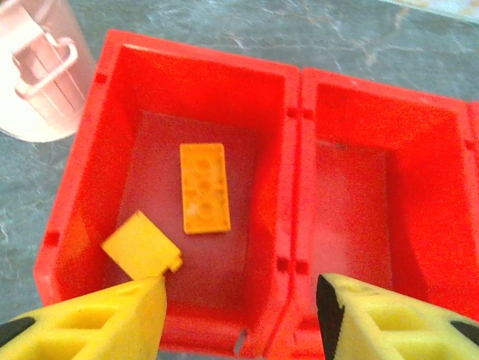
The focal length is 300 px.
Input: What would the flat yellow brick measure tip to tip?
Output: 6.3 cm
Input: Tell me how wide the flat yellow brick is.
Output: 3.1 cm
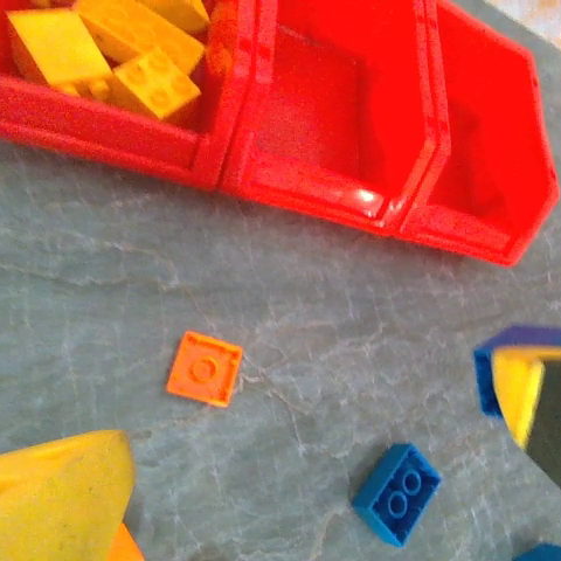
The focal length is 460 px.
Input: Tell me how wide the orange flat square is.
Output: 3.4 cm
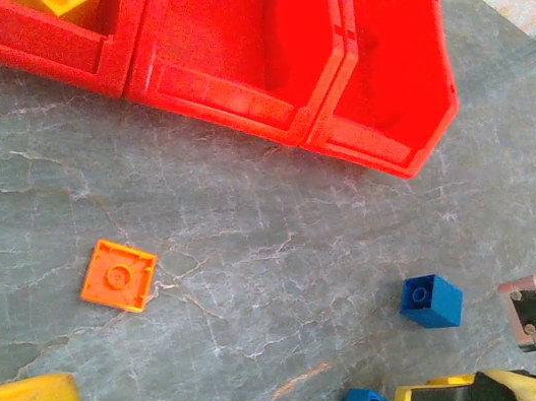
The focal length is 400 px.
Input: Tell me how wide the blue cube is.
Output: 5.0 cm
